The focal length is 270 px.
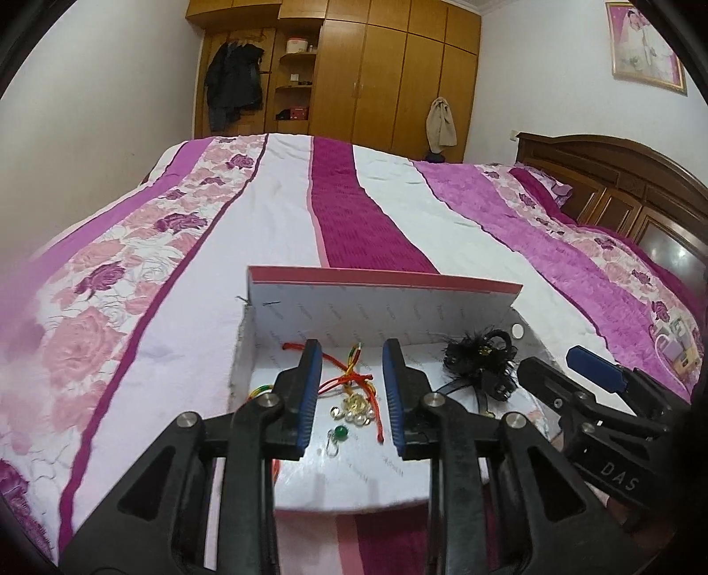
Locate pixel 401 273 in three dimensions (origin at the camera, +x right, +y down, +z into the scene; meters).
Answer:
(0.043, -0.007, 0.221)

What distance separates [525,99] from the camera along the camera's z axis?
1449 mm

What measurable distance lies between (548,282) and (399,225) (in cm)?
34.9

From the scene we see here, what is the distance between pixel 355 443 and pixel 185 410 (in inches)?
5.20

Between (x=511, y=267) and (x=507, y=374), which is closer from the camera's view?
(x=507, y=374)

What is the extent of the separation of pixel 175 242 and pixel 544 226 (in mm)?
1200

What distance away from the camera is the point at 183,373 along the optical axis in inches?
7.61

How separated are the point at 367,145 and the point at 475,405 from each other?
2513 millimetres

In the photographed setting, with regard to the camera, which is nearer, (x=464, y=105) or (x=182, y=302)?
(x=182, y=302)

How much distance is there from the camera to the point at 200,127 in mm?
2392

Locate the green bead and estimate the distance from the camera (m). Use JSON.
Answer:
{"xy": [340, 432], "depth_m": 0.174}

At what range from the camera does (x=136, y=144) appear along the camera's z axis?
1.440 metres

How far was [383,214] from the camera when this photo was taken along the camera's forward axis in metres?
0.630

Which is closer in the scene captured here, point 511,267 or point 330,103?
point 511,267

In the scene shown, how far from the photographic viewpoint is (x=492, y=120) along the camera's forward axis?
1892 mm

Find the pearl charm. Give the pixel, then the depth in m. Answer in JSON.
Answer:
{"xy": [356, 409], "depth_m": 0.193}

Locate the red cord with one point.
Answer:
[350,376]

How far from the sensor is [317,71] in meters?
1.872

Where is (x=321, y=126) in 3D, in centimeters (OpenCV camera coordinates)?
(-25.3, -140.5, 216.7)

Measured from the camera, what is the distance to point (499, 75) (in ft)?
5.421
